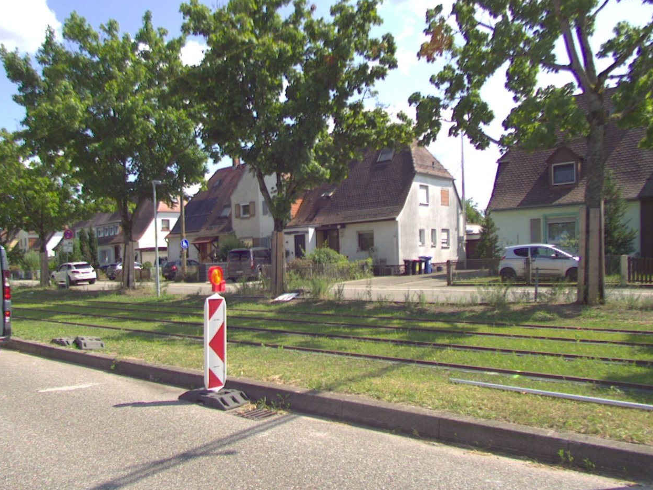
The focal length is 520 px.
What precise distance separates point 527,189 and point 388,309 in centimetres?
1657

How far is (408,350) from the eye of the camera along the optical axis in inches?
344

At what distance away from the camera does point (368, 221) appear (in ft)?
105

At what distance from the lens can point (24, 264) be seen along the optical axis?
24.9 ft

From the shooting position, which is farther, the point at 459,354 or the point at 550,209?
the point at 550,209

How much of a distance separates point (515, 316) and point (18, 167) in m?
30.6

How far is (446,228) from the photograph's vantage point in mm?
36143

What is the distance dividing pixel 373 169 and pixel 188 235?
678 inches

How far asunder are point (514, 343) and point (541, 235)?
19.1 metres

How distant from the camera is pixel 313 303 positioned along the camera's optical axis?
16179mm

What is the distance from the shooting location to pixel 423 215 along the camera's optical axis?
3368cm

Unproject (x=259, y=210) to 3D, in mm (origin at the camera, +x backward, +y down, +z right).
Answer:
(-38411, -2449, -4970)

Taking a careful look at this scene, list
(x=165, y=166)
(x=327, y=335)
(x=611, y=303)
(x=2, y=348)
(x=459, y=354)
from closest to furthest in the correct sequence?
(x=2, y=348) < (x=459, y=354) < (x=327, y=335) < (x=611, y=303) < (x=165, y=166)

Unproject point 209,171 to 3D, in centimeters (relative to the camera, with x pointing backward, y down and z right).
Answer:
(-2787, -384, -633)

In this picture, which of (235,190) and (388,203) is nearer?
(388,203)

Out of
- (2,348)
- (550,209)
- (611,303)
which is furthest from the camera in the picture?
(550,209)

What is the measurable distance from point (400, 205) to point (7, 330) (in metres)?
26.3

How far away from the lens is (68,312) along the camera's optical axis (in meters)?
17.2

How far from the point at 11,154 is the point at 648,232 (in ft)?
108

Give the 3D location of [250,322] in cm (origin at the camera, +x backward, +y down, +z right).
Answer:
(-1320, 191, -194)

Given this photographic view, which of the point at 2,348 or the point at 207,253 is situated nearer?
the point at 2,348

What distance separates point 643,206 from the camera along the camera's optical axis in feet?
81.1

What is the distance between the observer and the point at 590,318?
11.9m
